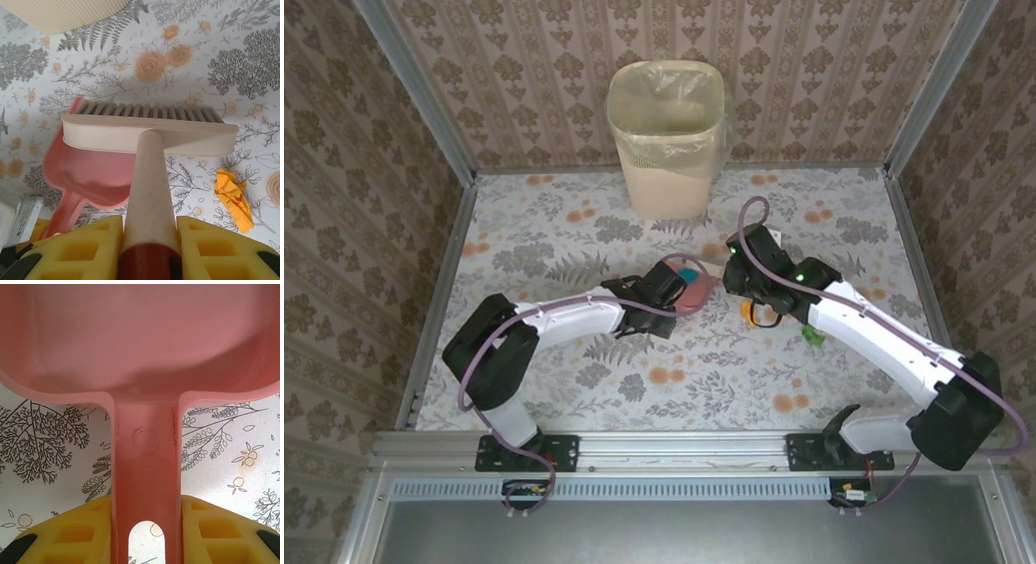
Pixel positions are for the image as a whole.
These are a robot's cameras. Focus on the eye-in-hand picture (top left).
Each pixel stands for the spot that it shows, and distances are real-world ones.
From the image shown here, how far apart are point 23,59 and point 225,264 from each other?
433 millimetres

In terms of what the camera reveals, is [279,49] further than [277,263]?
Yes

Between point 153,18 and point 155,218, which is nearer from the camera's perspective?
point 155,218

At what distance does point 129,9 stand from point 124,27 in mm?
30

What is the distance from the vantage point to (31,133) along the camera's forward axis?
0.356 m

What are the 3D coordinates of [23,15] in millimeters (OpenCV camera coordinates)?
(-171, -183, 336)

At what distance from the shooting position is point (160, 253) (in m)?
0.073

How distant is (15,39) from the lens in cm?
40.5

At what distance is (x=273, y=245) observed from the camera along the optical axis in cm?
22.8

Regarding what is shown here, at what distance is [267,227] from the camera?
0.232 metres

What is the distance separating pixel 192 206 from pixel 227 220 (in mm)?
40

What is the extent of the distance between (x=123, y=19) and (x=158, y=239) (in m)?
0.338

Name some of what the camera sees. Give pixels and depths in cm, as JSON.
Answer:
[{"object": "orange scrap", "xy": [236, 197], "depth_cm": 22.6}, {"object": "cream brush", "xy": [150, 131], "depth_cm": 18.3}]

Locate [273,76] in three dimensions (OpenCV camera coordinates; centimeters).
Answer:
(15.4, -7.3, 25.6)

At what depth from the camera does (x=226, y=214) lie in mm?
247

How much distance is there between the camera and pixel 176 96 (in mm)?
290

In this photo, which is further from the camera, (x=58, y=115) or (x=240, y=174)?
(x=58, y=115)

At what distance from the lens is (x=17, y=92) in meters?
0.381
